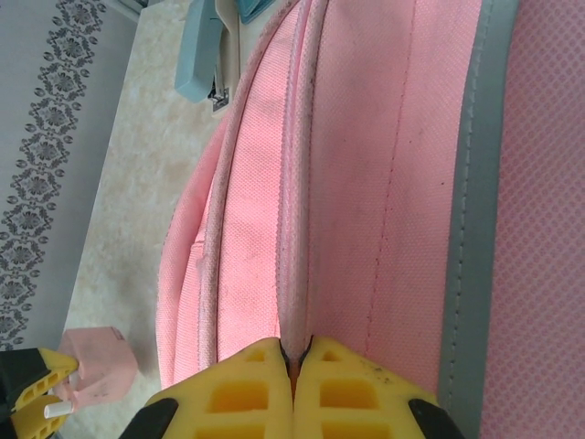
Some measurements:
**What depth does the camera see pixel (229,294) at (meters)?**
0.12 meters.

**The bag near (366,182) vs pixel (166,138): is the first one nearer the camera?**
Yes.

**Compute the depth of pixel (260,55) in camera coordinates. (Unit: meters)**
0.13 meters.

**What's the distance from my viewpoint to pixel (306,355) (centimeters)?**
8 centimeters.

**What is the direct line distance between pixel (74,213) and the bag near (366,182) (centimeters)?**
67 centimeters.

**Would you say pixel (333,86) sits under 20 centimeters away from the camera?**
Yes.

